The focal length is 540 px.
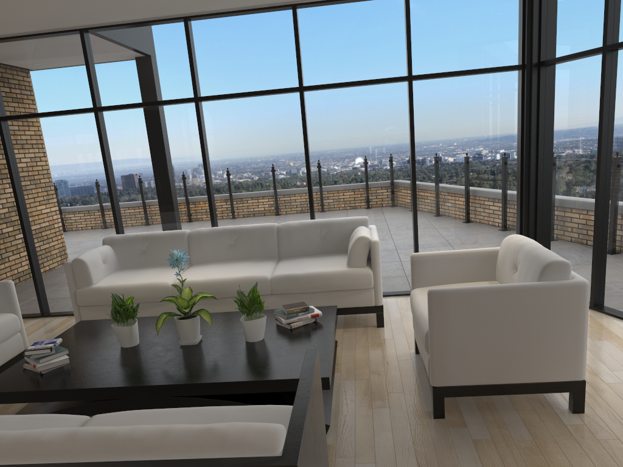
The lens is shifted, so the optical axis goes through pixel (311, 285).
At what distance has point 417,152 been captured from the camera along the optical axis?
502cm

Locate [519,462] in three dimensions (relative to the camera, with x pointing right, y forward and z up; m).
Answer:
(0.99, 2.55, -0.84)

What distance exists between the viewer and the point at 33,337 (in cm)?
509

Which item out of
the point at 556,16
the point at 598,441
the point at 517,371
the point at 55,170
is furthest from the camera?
the point at 55,170

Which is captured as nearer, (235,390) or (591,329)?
(235,390)

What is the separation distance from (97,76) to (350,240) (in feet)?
9.40

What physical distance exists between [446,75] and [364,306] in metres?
2.21

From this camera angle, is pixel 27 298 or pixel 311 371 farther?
pixel 27 298

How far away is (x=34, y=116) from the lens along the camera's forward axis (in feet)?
16.9

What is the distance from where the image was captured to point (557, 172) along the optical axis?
4.69 metres

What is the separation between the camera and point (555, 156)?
15.4ft

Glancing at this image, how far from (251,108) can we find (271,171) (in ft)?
1.99

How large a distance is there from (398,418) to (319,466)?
1230mm

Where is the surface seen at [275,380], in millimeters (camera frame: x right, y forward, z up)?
(-189, 2855, -507)

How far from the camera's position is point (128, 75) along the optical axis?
5.04 m

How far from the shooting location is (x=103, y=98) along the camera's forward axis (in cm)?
512

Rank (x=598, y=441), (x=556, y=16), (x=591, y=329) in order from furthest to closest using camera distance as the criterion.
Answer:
(x=556, y=16) → (x=591, y=329) → (x=598, y=441)

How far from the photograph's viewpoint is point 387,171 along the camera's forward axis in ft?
16.7

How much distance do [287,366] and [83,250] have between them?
3457 mm

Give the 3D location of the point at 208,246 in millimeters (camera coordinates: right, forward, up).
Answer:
(-959, 5026, 359)

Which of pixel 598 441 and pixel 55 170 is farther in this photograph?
pixel 55 170

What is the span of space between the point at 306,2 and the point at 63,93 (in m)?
2.45

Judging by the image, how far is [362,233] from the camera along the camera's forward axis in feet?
14.5
